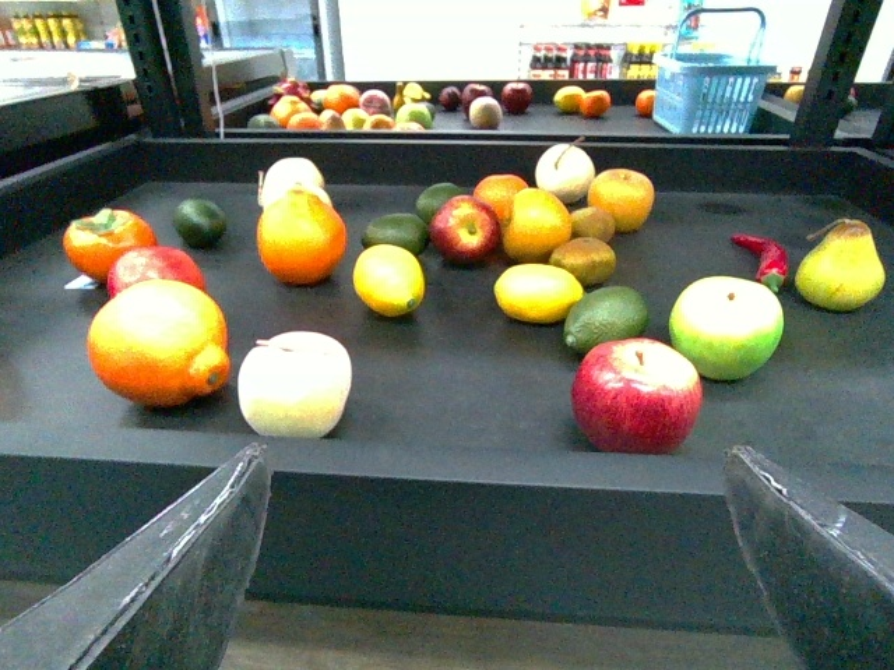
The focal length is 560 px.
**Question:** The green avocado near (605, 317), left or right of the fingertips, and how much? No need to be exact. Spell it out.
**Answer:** One hundred twenty-six millimetres right.

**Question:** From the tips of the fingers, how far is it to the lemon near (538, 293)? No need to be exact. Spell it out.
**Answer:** Four hundred thirty-five millimetres.

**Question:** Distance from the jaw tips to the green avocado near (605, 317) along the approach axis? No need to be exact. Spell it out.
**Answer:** Three hundred forty-eight millimetres.

